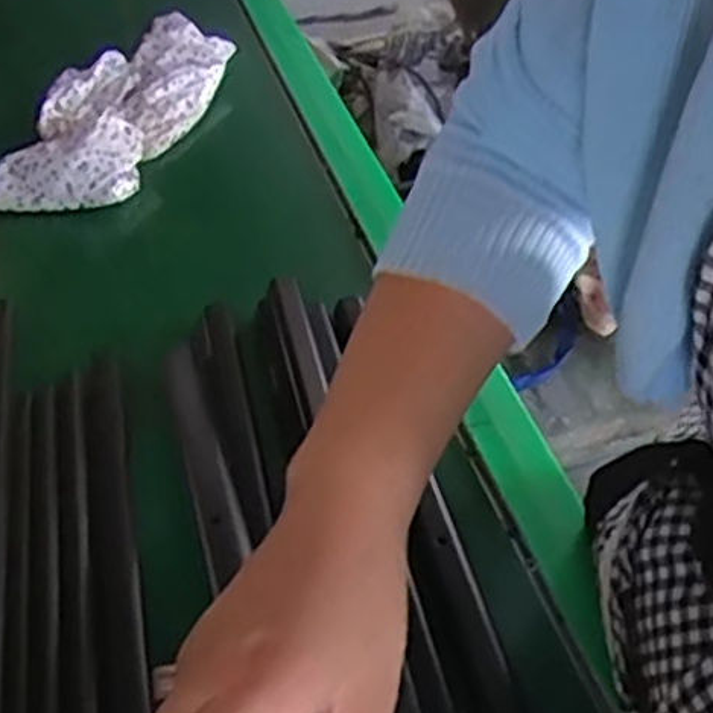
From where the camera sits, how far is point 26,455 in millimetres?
526

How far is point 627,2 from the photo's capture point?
28.9 cm

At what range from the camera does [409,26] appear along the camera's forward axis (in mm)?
1904

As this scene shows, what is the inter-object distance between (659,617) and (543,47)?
230mm

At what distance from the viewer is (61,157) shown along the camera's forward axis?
2.378 feet

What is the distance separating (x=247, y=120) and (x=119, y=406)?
641 millimetres

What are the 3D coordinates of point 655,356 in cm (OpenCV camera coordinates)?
(11.0, 0.0, 33.9)

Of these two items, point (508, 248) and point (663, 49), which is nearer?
point (663, 49)

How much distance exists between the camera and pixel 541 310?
40.0 cm

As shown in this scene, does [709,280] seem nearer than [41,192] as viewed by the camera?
Yes

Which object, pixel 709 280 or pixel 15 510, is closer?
pixel 709 280

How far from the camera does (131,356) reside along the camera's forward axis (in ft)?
1.914

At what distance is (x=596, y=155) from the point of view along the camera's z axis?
1.105ft

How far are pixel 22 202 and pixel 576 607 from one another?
1.785 feet

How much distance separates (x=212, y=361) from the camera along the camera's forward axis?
597mm

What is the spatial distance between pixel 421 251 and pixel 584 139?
0.080m

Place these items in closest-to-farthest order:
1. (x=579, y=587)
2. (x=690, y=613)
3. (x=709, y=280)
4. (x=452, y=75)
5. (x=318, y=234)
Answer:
1. (x=709, y=280)
2. (x=690, y=613)
3. (x=579, y=587)
4. (x=318, y=234)
5. (x=452, y=75)

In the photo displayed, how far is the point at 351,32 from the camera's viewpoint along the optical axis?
6.527 ft

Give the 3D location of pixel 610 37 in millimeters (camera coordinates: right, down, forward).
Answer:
(83, -105, 300)

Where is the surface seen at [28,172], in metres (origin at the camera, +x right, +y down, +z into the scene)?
(-0.269, -0.151, 0.726)

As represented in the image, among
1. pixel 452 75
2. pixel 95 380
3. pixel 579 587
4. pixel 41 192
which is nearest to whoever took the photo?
pixel 579 587

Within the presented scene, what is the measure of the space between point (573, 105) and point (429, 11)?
171.8cm

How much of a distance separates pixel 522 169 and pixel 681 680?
208 mm
